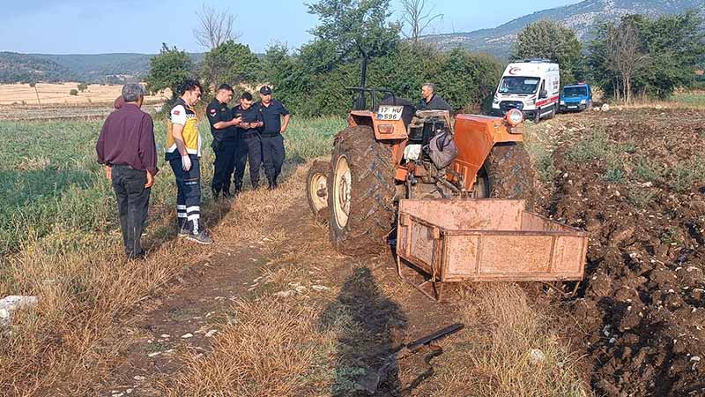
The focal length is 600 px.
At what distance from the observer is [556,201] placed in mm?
7867

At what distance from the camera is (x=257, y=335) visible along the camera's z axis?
12.7 feet

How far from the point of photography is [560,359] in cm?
358

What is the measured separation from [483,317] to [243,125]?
16.4 ft

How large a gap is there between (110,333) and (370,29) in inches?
973

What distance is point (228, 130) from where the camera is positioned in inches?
319

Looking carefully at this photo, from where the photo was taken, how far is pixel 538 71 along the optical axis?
23406 millimetres

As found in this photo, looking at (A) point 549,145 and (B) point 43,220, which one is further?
(A) point 549,145

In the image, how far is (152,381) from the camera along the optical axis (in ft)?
11.4

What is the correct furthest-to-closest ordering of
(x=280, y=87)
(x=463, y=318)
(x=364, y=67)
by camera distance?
(x=280, y=87) → (x=364, y=67) → (x=463, y=318)

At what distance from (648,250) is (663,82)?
30.2 metres

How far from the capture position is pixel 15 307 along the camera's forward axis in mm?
3986

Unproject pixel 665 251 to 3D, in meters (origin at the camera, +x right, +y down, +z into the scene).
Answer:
(2.82, 0.48, 5.39)

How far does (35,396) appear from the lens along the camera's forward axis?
3277mm

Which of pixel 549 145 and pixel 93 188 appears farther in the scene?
pixel 549 145

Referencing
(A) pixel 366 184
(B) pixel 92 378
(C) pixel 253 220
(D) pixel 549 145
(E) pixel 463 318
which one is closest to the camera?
(B) pixel 92 378

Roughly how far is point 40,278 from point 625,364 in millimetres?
4079

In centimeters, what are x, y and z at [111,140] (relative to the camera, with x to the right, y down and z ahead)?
(-213, -51, 528)

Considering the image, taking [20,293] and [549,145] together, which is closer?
[20,293]

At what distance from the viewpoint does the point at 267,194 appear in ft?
28.1

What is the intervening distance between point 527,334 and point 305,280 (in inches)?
80.8

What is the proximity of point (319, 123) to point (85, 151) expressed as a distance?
8.61 meters

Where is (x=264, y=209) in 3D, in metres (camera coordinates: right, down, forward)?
(-1.15, 0.14, 7.84)
